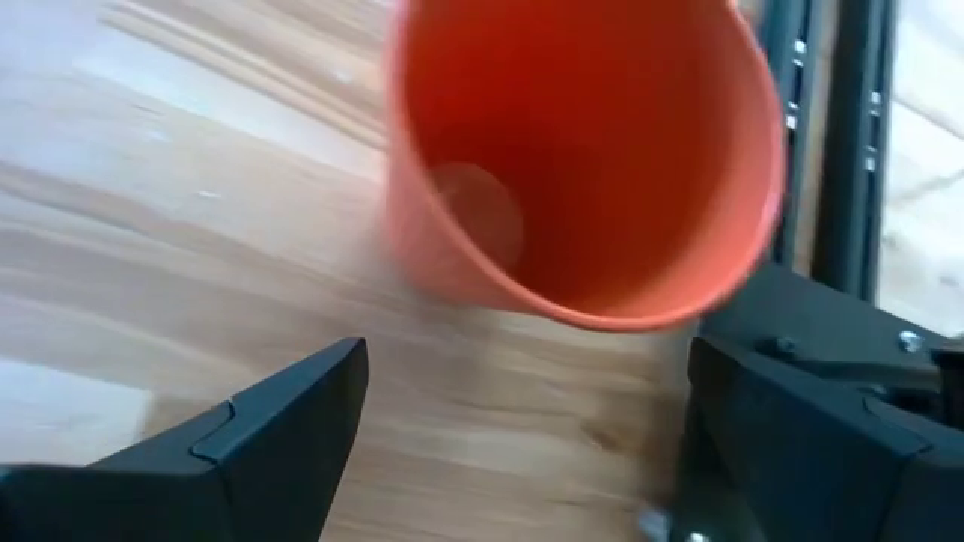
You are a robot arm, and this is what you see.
The alignment correction needed for the orange ribbed cup near (539,246) in the gripper frame is 0.007 m to the right and 0.003 m up.
From the lens, the orange ribbed cup near (539,246) is about 0.177 m away.
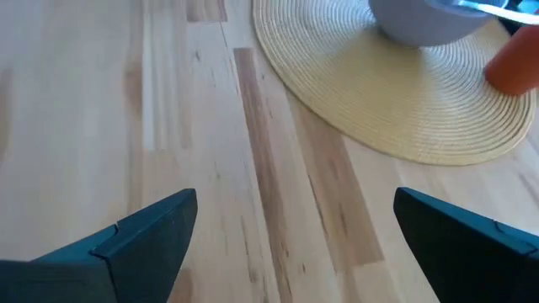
The alignment correction needed for the cup near (511,70) in the gripper frame is 0.258 m to the right and 0.035 m up.
From the lens, the cup near (511,70) is about 0.308 m away.
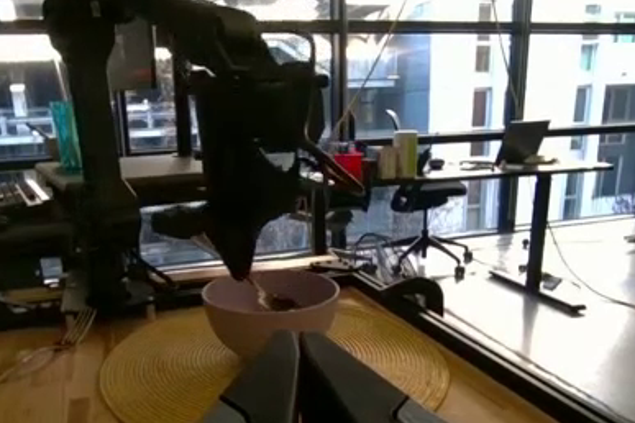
From the lens, the bowl near (245,323) is about 0.524 m away.
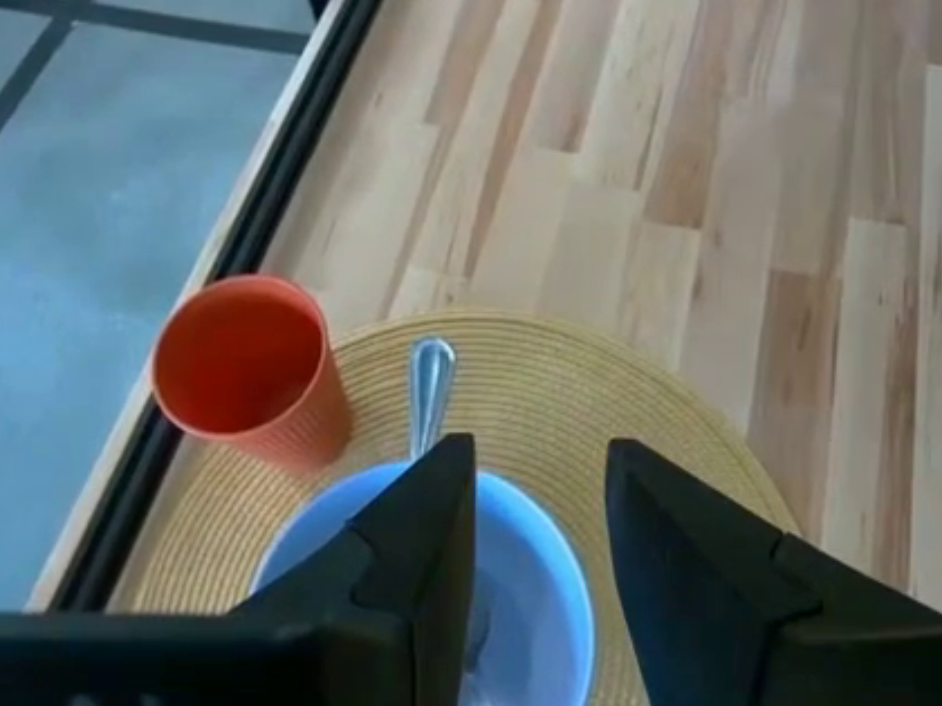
From the lens, the orange cup near (250,395) is about 0.402 m away.
